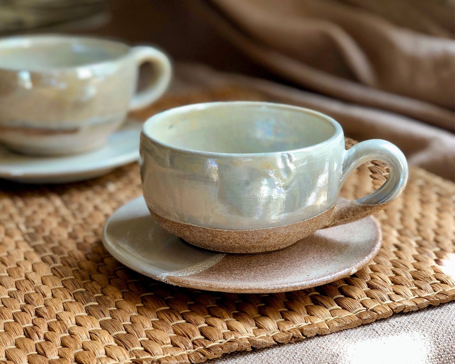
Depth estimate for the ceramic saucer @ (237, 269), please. It's 0.412 meters away.
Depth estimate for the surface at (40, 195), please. It's 0.548 meters away.
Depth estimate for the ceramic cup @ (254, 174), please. It's 0.397 meters away.
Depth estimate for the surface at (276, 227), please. It's 0.408 meters away.
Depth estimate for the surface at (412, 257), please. It's 0.458 meters away.
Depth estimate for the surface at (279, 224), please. It's 0.408 meters away.
